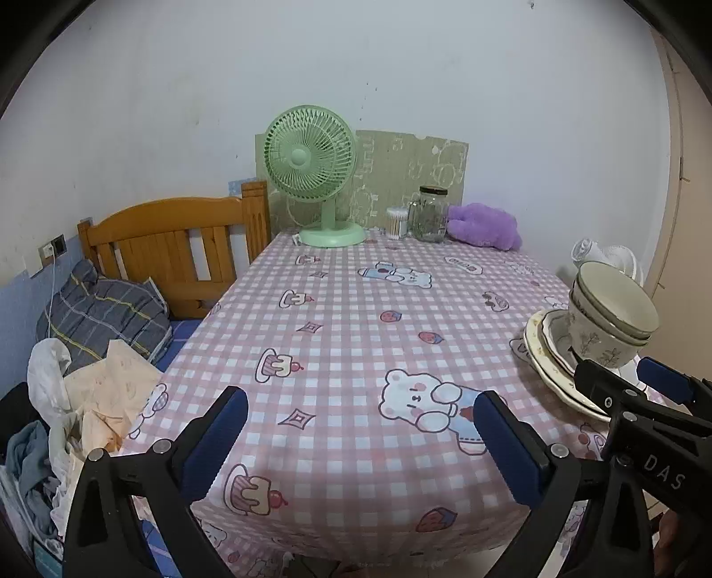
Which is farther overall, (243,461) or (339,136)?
(339,136)

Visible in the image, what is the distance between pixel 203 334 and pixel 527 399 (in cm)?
40.7

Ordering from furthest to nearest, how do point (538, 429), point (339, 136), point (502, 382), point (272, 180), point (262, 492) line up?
1. point (272, 180)
2. point (339, 136)
3. point (502, 382)
4. point (538, 429)
5. point (262, 492)

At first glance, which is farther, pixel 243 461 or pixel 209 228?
pixel 209 228

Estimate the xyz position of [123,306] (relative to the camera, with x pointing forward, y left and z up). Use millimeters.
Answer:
(646, 768, 15)

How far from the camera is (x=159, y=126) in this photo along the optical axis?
0.55 meters

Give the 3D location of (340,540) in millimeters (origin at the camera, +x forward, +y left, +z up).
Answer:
(150, 14, -171)

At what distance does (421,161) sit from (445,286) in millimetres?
409

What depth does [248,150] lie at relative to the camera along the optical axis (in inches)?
24.71

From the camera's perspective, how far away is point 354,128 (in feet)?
1.99

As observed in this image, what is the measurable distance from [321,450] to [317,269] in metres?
0.36

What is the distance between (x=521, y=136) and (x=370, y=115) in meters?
0.44

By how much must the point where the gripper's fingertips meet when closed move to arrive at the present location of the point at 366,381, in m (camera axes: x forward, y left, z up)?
(0.146, -0.008, -0.039)

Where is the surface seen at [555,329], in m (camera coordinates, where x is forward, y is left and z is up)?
(0.289, -0.255, -0.025)

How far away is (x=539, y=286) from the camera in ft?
1.62

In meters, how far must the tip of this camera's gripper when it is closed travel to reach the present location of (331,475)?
0.11

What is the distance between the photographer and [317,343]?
1.067ft

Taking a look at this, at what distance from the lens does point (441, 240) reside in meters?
0.67

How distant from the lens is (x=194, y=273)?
81.9cm

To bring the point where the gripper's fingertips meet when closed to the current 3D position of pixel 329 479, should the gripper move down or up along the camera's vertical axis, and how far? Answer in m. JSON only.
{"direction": "down", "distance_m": 0.097}

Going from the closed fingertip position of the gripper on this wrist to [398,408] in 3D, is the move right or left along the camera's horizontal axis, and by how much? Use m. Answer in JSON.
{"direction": "right", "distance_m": 0.038}

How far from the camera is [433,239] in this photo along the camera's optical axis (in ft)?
2.18

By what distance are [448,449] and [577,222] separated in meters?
0.95

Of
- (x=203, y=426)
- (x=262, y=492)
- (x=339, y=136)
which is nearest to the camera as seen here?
(x=203, y=426)

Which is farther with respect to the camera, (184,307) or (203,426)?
(184,307)

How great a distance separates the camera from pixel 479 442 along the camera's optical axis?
210 mm

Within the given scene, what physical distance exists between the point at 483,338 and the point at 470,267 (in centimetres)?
24.6
